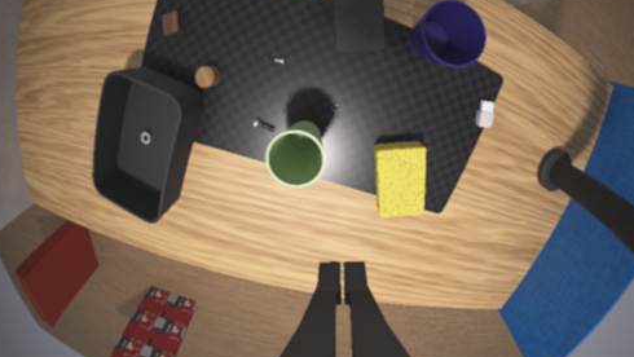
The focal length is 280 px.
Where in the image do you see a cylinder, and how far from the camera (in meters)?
(207, 76), 0.369 meters

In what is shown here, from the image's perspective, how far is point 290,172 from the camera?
1.187 ft

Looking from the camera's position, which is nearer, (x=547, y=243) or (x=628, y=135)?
(x=628, y=135)

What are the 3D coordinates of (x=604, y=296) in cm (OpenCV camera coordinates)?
(53.3, 21.9, 27.5)

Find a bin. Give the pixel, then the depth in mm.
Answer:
[135,159], 451 mm

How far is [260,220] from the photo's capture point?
488mm

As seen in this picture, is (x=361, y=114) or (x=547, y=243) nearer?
(x=361, y=114)

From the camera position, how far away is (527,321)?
1.514 feet

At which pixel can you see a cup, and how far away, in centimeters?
(296, 155), 41.0 centimeters

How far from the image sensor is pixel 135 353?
1.249 meters

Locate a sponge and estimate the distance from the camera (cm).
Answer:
(400, 177), 39.9 cm

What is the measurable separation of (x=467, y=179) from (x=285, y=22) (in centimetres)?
39.5

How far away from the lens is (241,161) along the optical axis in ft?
1.463

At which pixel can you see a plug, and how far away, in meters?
[485, 114], 0.372 meters

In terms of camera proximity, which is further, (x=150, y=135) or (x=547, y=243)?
(x=547, y=243)

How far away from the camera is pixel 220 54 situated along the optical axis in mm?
380

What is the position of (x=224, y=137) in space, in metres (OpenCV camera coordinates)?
(-0.151, -0.067, 0.431)

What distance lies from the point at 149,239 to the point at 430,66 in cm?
63.7

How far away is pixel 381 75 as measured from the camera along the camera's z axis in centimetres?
38.1

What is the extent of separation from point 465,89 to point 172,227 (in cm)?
59.2

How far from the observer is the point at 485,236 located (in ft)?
1.576

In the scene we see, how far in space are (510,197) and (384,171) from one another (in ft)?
0.926

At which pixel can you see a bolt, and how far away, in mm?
(263,126), 412 mm
